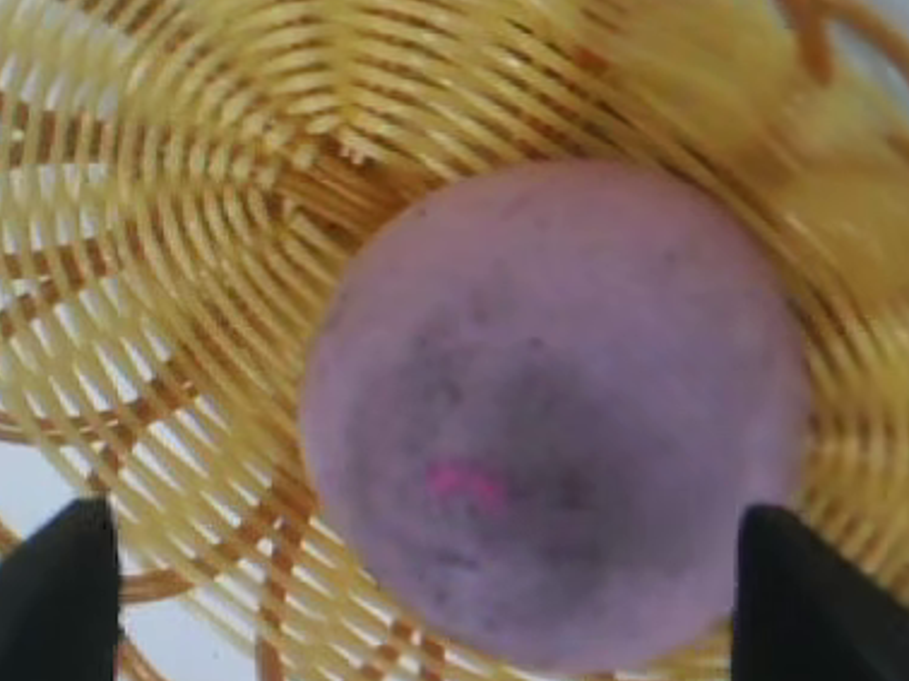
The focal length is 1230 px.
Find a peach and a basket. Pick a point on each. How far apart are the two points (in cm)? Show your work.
Peach: pixel (559, 405), depth ~ 12.6 cm
Basket: pixel (140, 152), depth ~ 17.2 cm
Offset across the image ~ 6.2 cm
Depth offset = 17.2 - 12.6 = 4.6 cm
Total distance = sqrt(offset across the image**2 + depth offset**2) = sqrt(6.2**2 + 4.6**2) = 7.7 cm
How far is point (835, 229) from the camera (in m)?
0.145
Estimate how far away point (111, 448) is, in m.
0.171
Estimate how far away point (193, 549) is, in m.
0.171
